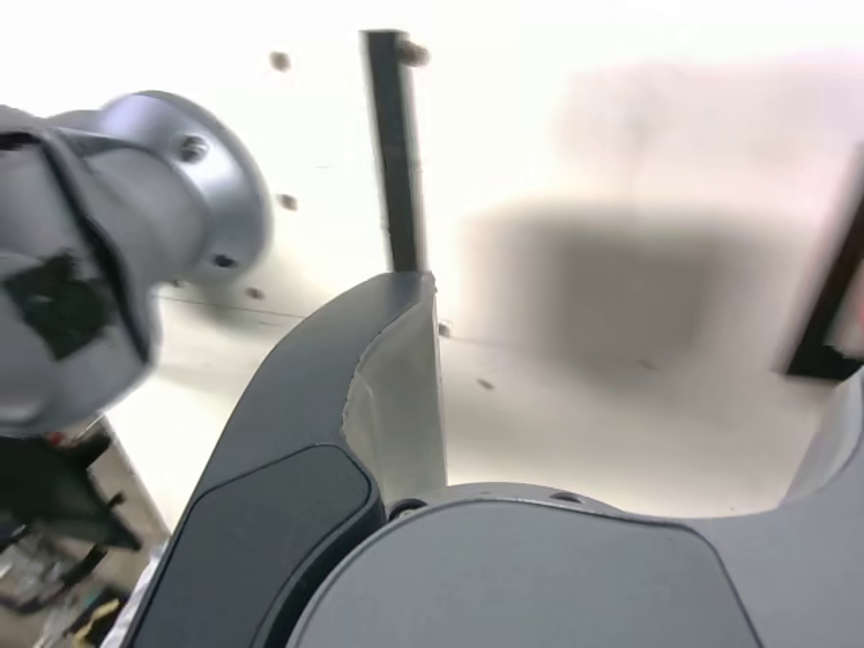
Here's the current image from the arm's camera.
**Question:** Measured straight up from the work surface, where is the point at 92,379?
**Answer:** 4.3 inches.

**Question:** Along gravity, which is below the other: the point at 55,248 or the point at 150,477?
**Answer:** The point at 150,477.

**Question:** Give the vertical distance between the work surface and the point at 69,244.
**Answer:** 3.7 inches.

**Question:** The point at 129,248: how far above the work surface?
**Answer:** 2.9 inches.

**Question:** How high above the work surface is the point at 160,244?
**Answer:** 2.2 inches.

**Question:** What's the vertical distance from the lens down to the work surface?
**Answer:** 8.9 inches.

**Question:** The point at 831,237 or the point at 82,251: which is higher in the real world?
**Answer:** The point at 82,251.

